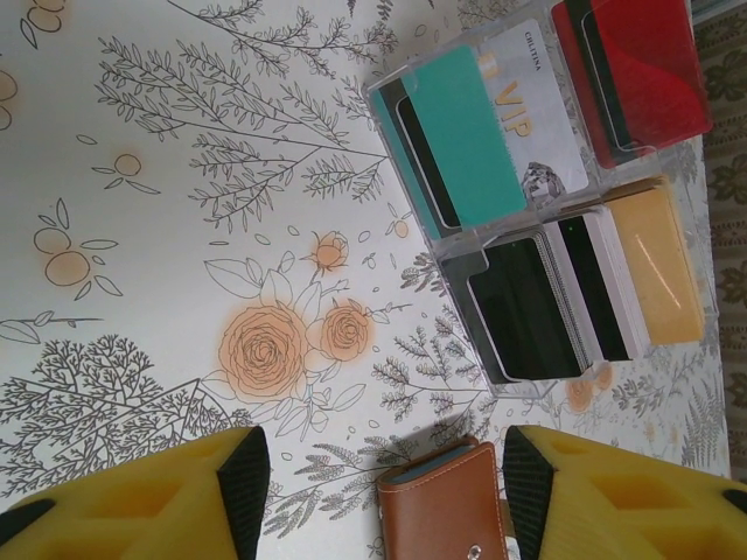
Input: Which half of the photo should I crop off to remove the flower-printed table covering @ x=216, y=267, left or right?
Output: left
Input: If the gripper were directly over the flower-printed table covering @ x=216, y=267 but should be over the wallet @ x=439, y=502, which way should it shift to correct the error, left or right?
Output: right
